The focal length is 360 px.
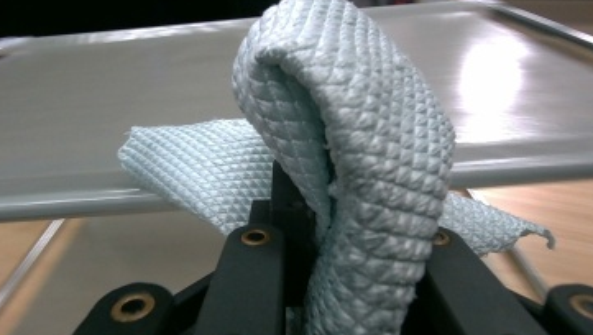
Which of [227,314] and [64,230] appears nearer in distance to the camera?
[227,314]

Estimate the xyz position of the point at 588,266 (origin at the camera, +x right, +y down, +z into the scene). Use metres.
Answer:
(0.260, 0.088, 0.318)

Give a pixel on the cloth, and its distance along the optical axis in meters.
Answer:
(358, 148), 0.063 meters

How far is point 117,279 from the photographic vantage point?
0.34 metres

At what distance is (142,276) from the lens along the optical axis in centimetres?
34.1

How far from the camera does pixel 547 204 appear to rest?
0.39 m

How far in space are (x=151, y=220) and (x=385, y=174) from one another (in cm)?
39.2

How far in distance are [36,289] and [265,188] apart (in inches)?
13.84

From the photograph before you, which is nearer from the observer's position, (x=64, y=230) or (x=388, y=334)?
(x=388, y=334)

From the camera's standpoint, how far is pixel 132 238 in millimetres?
385

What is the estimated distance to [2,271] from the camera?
358 millimetres

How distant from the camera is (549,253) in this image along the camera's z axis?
1.092 ft

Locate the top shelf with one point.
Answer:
(114, 104)

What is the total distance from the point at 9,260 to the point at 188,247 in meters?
0.19

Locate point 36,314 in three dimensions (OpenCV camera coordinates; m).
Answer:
(-0.230, 0.130, 0.315)

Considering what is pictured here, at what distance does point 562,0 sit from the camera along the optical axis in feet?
4.09

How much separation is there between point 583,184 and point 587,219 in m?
0.06

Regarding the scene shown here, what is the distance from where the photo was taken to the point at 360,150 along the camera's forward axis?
63 mm

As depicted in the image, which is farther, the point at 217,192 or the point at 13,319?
the point at 13,319
